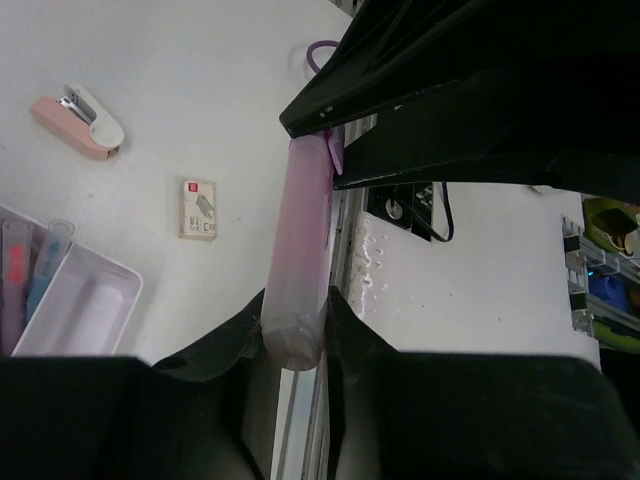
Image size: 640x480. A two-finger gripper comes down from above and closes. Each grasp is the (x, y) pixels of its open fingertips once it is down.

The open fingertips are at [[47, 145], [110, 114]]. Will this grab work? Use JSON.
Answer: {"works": true}

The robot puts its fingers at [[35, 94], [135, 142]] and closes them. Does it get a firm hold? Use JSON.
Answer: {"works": true}

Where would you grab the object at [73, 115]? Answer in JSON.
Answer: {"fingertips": [[58, 151], [106, 106]]}

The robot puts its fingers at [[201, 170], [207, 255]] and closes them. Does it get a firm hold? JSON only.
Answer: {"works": true}

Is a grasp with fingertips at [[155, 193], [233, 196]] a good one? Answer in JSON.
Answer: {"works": true}

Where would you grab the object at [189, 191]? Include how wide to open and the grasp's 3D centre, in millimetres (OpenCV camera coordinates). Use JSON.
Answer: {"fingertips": [[168, 208], [222, 213]], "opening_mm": 51, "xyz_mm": [-112, -32, 366]}

